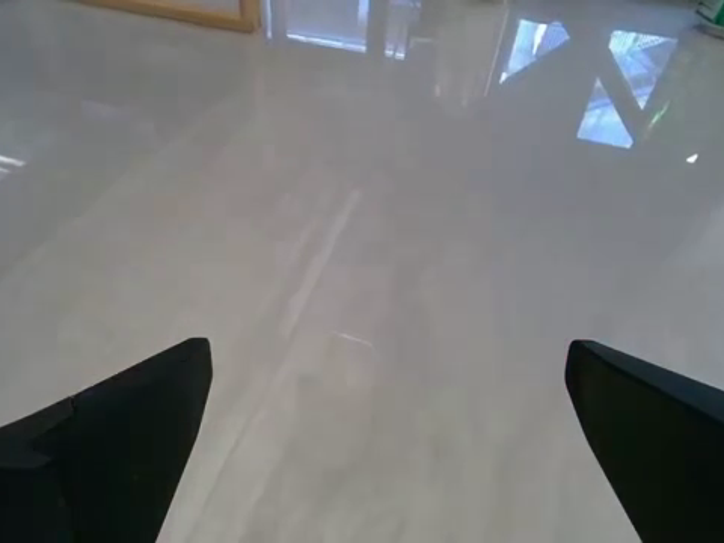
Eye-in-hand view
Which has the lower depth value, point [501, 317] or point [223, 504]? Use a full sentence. Between point [223, 504] and point [501, 317], the nearer to the camera turns out to be point [223, 504].
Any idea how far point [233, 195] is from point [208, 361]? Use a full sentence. A string stretched from point [233, 195] to point [208, 361] would measure 16.2 cm.
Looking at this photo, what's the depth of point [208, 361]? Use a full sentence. The camera depth at point [208, 361] is 10.4 cm.
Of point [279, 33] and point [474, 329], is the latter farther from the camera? no
